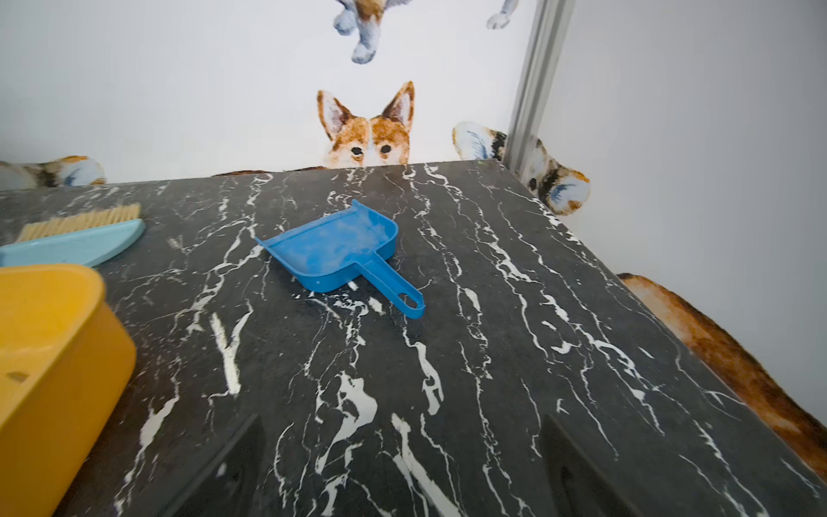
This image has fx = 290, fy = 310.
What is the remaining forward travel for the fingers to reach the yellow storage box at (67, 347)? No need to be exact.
Around 0.05 m to go.

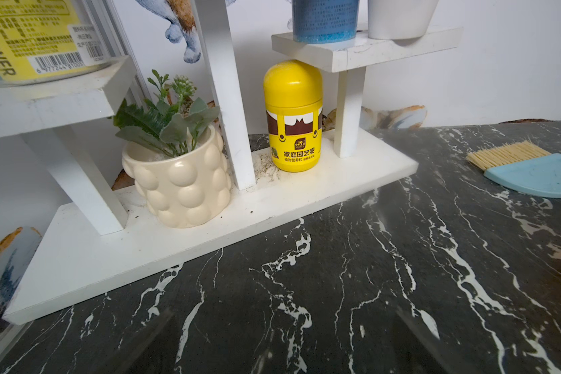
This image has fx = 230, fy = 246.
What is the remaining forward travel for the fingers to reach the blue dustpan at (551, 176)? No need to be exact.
Around 0.20 m to go.

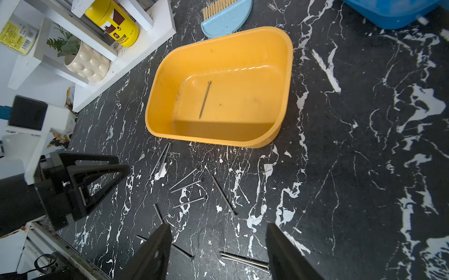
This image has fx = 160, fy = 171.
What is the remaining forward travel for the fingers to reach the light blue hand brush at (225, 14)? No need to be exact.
Around 0.38 m to go.

